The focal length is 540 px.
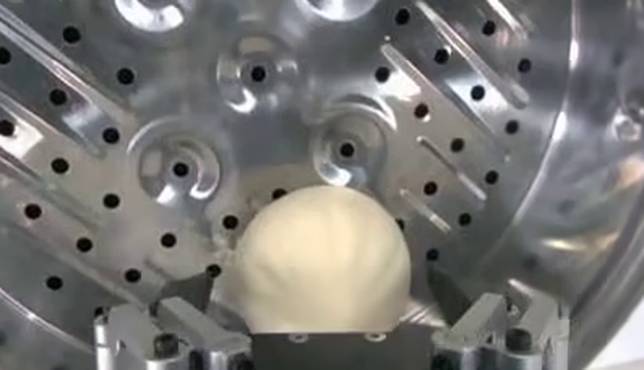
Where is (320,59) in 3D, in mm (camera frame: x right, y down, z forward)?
(-1, -53, 222)

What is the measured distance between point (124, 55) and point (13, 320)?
0.124 m

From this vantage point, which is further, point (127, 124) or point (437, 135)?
point (437, 135)

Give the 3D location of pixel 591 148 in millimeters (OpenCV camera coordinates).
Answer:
(117, -16, 236)

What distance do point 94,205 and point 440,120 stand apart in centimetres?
15.5

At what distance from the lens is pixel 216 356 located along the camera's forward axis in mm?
148

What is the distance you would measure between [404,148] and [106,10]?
5.39 inches

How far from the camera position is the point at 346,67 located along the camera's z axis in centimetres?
22.5

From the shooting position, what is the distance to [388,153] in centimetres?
24.1

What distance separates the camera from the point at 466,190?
254 mm

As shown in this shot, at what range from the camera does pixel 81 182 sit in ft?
0.717

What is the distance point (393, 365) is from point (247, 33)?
0.136 metres

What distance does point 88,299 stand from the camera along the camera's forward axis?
235 millimetres

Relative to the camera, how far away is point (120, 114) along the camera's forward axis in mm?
213

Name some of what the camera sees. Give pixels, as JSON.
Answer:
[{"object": "baozi", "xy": [317, 258]}]

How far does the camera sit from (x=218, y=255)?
0.241 meters

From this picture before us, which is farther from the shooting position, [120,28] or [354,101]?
[354,101]
